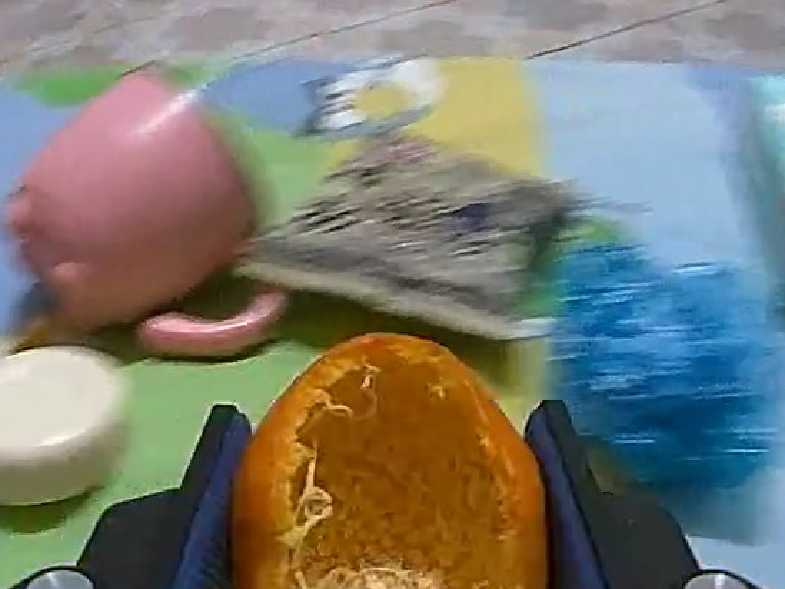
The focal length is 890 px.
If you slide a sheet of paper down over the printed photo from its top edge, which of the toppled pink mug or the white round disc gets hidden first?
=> the toppled pink mug
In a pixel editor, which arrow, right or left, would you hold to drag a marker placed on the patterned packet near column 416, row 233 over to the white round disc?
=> left
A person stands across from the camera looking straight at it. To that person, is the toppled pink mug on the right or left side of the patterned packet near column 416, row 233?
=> right
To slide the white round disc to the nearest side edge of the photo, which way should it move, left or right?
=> left
